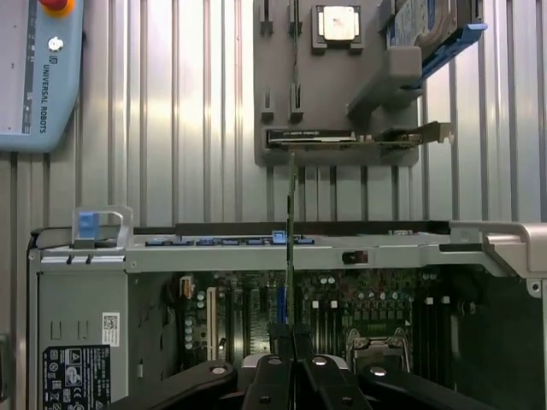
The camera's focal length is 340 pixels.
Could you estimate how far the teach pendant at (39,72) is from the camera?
About 0.385 metres

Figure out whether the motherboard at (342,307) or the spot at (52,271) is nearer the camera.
The spot at (52,271)

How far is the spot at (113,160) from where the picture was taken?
About 0.420 metres

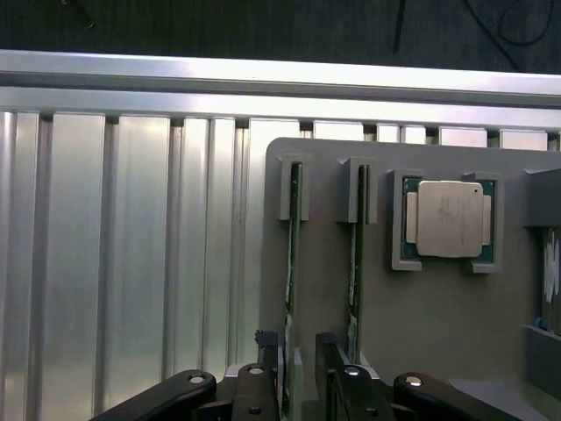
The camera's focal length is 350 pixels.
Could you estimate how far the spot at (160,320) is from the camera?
About 0.212 metres

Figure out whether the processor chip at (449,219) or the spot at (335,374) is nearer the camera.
The spot at (335,374)

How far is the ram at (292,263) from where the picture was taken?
About 0.190 metres

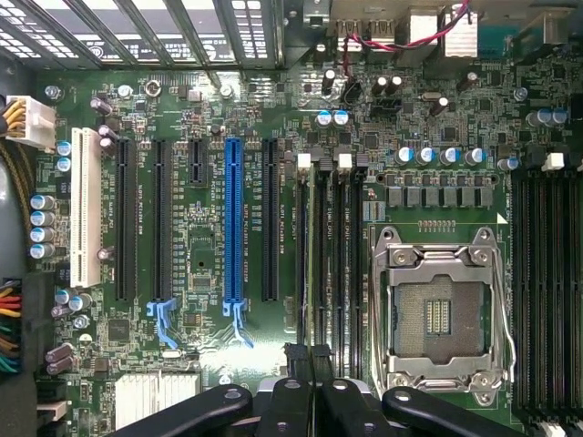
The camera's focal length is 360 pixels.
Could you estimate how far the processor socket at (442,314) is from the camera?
About 0.204 metres

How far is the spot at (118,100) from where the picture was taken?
About 0.207 metres

